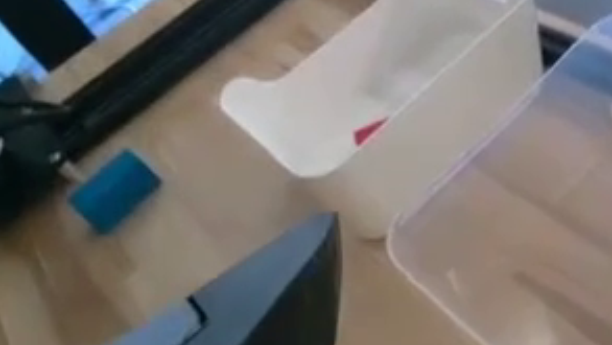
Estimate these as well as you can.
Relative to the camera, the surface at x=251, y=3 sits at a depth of 0.68 meters.
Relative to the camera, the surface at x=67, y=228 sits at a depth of 0.60 meters.
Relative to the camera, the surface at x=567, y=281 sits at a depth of 0.36 meters.
